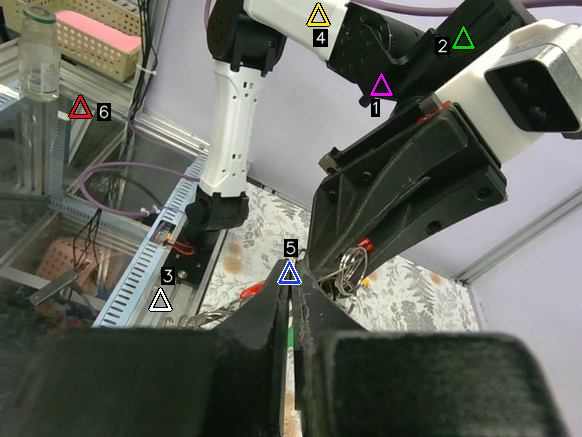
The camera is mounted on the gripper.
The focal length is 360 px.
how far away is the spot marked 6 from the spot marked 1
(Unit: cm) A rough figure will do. 79
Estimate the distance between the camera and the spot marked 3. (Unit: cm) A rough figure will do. 57
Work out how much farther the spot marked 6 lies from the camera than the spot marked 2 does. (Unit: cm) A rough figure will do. 58
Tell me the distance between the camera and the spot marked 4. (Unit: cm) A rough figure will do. 33
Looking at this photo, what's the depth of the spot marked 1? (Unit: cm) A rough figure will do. 29
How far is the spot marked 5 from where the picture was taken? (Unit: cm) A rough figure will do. 13
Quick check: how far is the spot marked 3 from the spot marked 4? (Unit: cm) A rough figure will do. 46
